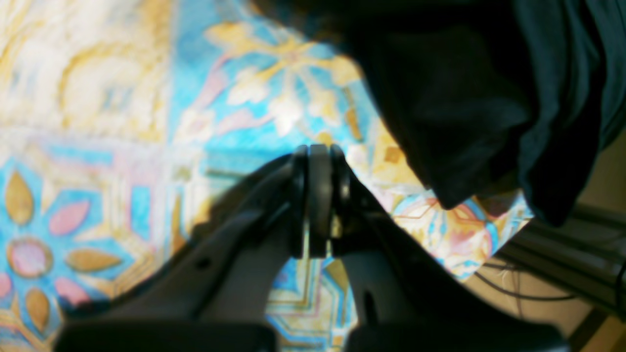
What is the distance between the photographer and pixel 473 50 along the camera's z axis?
116 mm

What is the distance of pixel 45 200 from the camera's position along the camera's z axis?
9.6 cm

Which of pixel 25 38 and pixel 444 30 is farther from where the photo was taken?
pixel 444 30

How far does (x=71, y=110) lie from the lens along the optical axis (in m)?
0.094

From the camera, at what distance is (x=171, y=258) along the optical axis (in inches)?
4.42

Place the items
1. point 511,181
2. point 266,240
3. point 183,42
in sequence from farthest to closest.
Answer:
point 511,181 > point 183,42 > point 266,240

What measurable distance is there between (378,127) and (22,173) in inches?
5.53

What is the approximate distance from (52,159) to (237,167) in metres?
0.065

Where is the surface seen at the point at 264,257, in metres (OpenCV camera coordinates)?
(-0.016, 0.024, 0.081)

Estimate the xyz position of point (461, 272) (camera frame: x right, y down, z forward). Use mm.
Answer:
(82, 53, 151)

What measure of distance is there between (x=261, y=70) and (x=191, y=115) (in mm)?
33

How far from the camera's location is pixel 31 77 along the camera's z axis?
0.089m

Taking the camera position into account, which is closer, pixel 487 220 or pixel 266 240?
pixel 266 240

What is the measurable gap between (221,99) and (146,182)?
0.045 m

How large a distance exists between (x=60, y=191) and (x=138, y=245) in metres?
0.033

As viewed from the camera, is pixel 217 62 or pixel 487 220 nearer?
pixel 217 62

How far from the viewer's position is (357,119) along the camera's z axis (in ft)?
0.404

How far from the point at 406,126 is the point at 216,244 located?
0.096 metres

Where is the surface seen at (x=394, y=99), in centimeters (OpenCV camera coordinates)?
(3.5, -3.7, 12.2)

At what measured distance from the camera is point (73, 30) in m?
0.090

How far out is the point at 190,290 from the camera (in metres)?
0.056

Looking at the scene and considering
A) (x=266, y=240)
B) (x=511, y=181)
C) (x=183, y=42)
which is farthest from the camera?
(x=511, y=181)

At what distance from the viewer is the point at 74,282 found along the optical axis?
0.342 feet
